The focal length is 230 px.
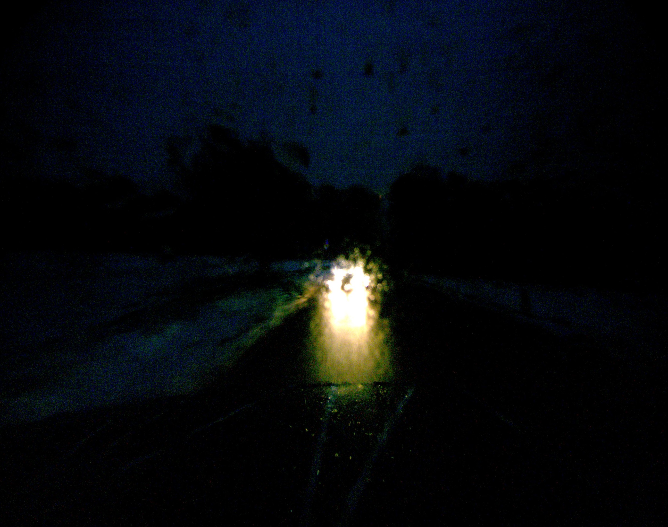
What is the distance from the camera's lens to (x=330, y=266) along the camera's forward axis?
33126 millimetres

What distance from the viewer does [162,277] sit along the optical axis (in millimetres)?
12050

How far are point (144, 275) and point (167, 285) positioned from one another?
3.23 meters

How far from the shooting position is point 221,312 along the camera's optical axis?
6925 mm

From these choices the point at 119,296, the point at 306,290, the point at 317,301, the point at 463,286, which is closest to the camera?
the point at 119,296

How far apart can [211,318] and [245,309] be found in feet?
4.18

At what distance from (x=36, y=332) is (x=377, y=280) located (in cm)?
1954

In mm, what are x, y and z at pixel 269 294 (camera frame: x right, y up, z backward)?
(-2945, -1253, -10437)

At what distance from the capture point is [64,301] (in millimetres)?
6721

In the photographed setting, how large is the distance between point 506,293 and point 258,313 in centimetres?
2304

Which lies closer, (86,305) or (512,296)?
(86,305)

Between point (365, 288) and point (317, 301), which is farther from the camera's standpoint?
point (365, 288)

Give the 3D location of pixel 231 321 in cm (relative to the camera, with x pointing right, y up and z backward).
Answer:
(-286, -152, -646)

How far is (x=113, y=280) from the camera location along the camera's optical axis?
10221mm

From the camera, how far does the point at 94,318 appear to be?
554 centimetres

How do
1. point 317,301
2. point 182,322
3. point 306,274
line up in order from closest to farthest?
point 182,322
point 317,301
point 306,274

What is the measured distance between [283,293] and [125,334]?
6.83 m

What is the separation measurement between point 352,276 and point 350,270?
1.63 metres

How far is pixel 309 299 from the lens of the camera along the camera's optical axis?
11032 mm

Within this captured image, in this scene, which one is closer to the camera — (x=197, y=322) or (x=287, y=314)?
(x=197, y=322)

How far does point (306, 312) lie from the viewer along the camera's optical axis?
8440 millimetres

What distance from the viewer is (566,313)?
1332 centimetres

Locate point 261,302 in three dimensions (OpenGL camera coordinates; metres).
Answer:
(-2.78, -1.37, -8.84)
